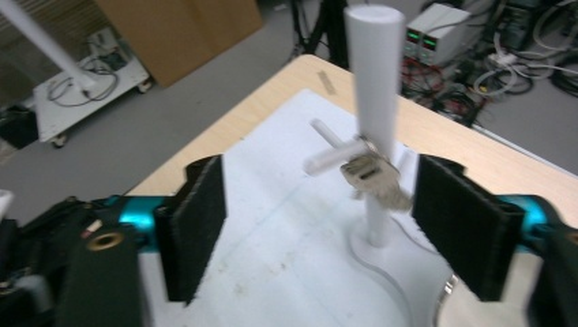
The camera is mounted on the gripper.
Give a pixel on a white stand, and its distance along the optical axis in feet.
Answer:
(374, 102), 0.4 feet
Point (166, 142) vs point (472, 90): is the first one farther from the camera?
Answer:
yes
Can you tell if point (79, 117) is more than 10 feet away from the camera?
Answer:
no
